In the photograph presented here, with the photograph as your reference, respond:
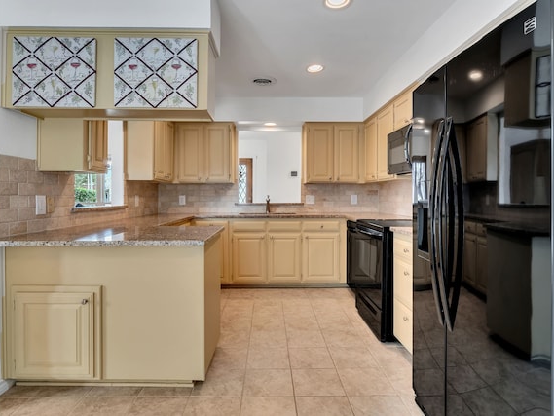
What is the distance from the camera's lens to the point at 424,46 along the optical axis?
2.53 meters

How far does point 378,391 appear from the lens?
1926 millimetres

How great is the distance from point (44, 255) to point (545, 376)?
2.35 metres

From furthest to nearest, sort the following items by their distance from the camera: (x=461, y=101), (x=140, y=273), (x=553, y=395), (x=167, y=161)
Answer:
(x=167, y=161), (x=140, y=273), (x=461, y=101), (x=553, y=395)

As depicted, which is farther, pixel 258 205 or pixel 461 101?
pixel 258 205

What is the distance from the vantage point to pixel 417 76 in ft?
8.60

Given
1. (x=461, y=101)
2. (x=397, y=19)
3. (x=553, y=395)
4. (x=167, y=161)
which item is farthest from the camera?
(x=167, y=161)

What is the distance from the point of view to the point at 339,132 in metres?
4.29

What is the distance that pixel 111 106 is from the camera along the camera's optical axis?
2.04 meters

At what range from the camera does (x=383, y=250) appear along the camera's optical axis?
2.56 meters

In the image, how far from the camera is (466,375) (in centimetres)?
127

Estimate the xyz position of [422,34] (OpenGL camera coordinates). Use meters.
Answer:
(1.14, 1.36, -2.54)

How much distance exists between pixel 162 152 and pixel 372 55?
97.2 inches

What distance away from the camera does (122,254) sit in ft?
6.33

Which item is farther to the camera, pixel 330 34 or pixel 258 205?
pixel 258 205

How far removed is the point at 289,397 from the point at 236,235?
7.91ft

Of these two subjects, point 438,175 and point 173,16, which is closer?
point 438,175

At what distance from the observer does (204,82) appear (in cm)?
205

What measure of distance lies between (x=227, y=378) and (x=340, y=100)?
3.48 meters

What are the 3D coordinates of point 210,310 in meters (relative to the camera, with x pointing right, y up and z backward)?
(-0.43, -0.67, -2.16)

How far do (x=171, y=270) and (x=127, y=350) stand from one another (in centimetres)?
53

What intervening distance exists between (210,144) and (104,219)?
5.64ft

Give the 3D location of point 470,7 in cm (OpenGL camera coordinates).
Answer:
(116, 120, -192)
